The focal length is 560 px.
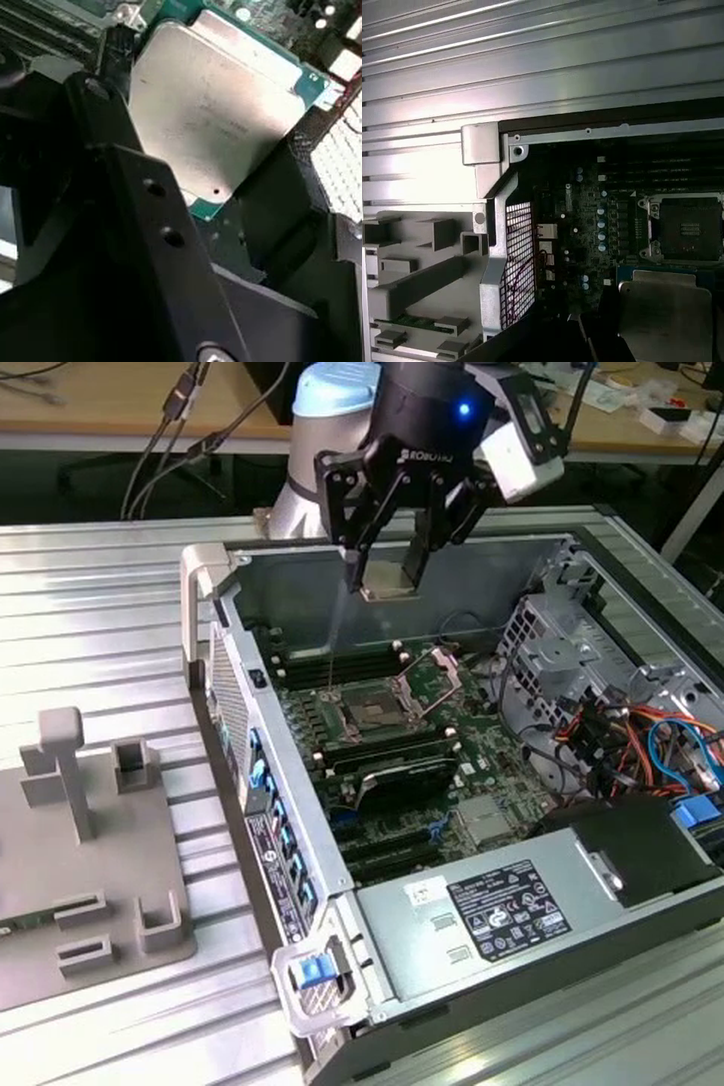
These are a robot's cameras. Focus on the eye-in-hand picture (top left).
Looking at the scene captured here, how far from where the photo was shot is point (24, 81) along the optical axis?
11.2 cm

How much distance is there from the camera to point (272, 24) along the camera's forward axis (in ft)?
1.074

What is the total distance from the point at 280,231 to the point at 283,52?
1.87 inches

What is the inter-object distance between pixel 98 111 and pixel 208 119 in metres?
0.053

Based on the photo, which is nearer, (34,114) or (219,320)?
(219,320)

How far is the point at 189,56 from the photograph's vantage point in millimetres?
144

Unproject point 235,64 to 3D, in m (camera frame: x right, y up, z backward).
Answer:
(0.014, 0.030, -0.147)

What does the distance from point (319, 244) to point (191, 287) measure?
58mm

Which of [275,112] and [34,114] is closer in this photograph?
[34,114]

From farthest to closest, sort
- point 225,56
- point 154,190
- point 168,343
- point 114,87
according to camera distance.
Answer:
point 225,56, point 114,87, point 154,190, point 168,343

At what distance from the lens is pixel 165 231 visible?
0.083 meters

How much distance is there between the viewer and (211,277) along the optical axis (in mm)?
81

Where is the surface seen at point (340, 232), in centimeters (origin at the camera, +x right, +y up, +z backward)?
(3.6, -1.2, -12.5)

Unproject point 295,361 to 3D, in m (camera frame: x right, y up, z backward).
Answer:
(0.018, -0.029, -0.086)

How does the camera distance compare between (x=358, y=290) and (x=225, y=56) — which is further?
(x=225, y=56)

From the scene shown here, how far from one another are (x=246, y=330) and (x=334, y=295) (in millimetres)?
26

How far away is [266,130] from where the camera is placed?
15.8 centimetres

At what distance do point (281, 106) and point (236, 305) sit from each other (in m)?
0.079

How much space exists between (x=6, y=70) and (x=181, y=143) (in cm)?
6.1

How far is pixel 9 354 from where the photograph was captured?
0.063 meters

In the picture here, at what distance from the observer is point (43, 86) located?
0.383 feet

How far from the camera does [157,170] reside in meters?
0.095

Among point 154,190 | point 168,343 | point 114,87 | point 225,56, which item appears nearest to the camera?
point 168,343
